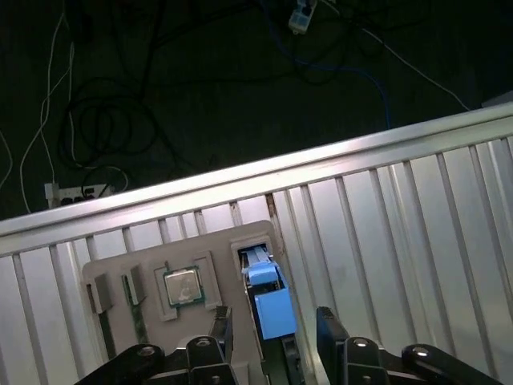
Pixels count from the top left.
* **grip width for the processor chip:** 3 cm
